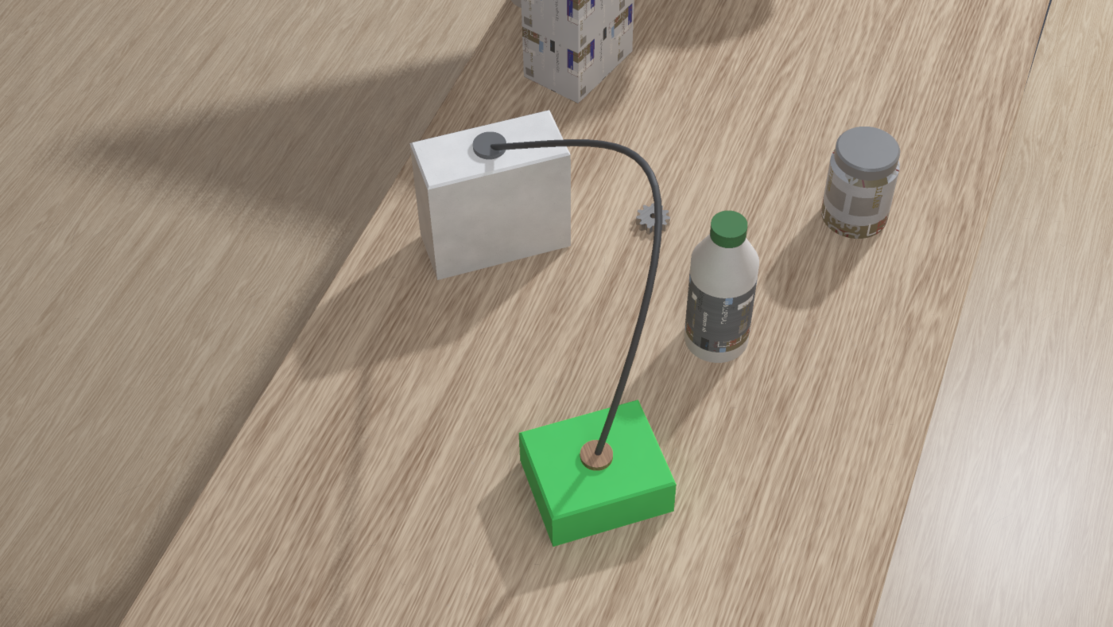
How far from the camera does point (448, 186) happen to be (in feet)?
4.34

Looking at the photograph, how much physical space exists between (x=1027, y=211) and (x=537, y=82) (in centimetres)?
102.4

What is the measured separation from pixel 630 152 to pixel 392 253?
358mm

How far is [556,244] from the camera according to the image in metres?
1.43

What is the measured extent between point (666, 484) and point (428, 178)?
0.33 m

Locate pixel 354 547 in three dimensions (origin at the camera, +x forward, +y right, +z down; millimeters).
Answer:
(1237, -162, 187)

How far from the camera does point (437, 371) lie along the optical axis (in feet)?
4.42

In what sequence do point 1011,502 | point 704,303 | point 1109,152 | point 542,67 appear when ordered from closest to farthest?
point 704,303 → point 542,67 → point 1011,502 → point 1109,152

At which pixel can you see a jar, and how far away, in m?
[861,182], 1.378 m

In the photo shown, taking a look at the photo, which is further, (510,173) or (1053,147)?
(1053,147)

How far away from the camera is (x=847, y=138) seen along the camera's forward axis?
1.39m

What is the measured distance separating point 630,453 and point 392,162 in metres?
1.23

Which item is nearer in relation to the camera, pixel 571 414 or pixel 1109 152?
pixel 571 414

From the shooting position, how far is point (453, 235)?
1.37 m

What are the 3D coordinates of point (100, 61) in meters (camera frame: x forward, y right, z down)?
(2.523, -0.746, -0.412)

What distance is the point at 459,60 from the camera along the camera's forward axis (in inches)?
99.08

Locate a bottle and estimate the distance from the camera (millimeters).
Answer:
(721,290), 1273 millimeters

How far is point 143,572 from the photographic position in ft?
6.32

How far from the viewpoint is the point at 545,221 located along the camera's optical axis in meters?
1.40
